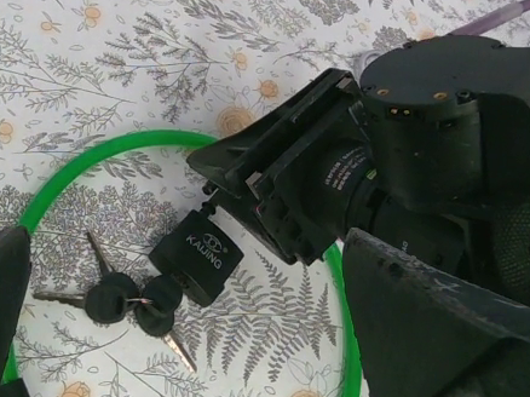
Before I do anything, I need to know how wide the black padlock is. Report lengths in m. A rough figure will do. Number only.

0.05

